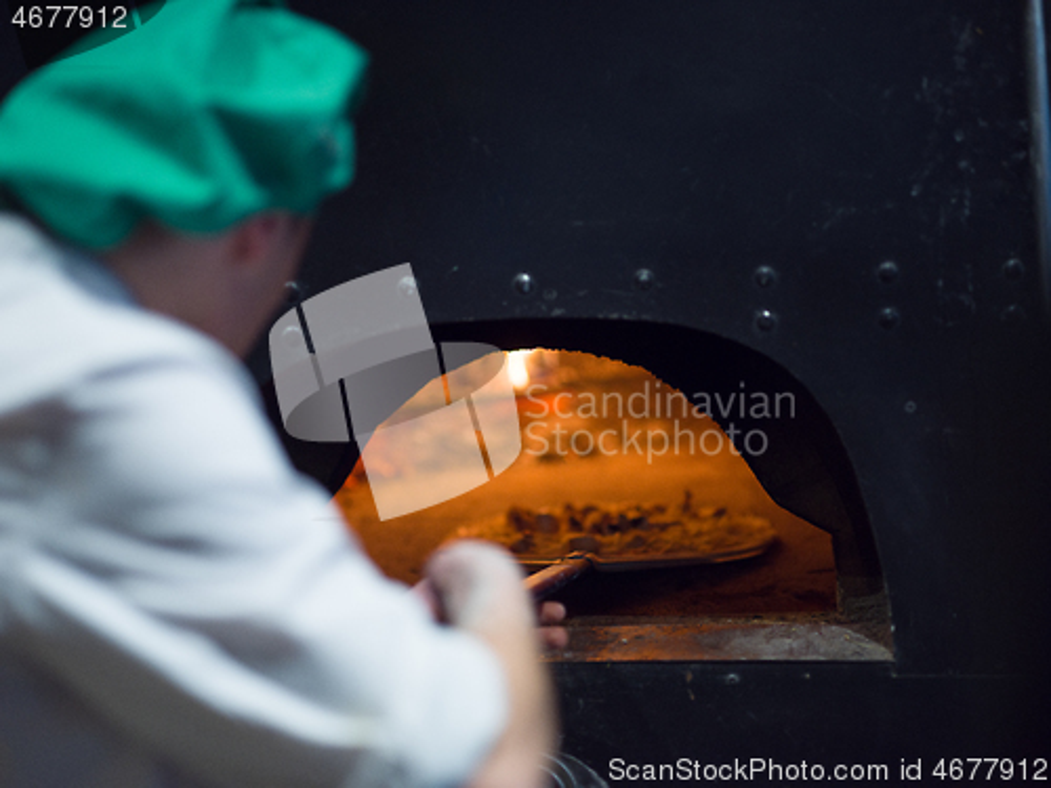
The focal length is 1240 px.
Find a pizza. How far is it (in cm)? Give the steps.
Location: (621, 532)
Endpoints: (457, 532), (772, 528)
Apparent span = √((772 − 457)² + (532 − 528)²) = 315 px
True span ≈ 32.0 cm
Distance from the camera = focal length × true span ÷ apparent span = 1240 × 32.0 ÷ 315 = 126.0 cm
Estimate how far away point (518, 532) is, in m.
1.26
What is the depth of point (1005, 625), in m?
0.89
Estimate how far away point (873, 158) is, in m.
0.88
